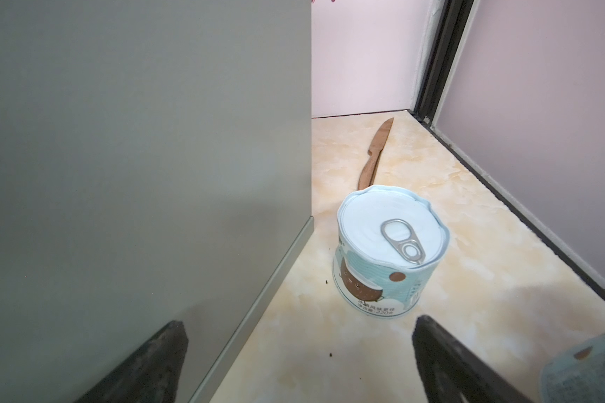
the silver pull-tab lid lateral position vs fingertips	Right 74 millimeters.
the silver pull-tab lid along-axis offset from the fingertips	59 millimeters.
